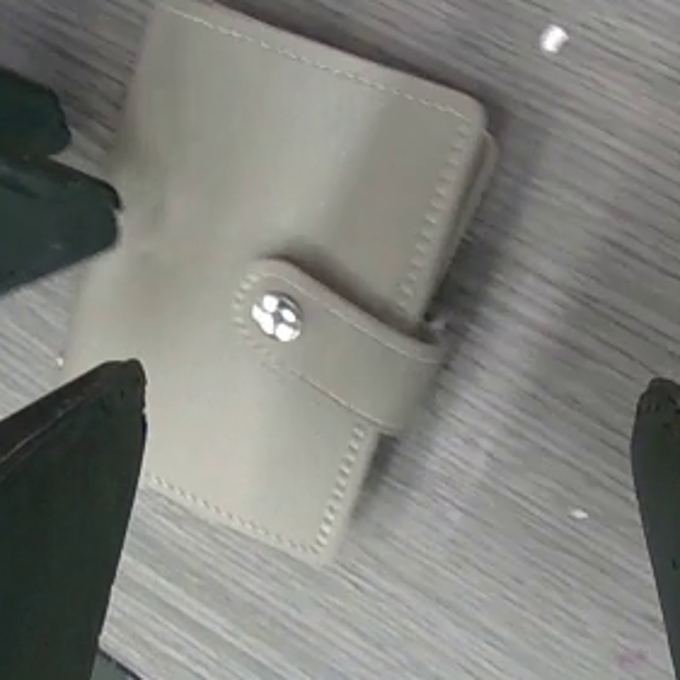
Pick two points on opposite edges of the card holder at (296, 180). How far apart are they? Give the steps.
Actual size ≈ 10.2 cm
Opposite edges: (202, 514), (337, 51)
Apparent size = √((337 - 202)² + (514 - 51)²) = 482 px
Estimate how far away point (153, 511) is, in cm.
23.5
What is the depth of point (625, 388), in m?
0.189
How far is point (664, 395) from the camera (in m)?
0.134
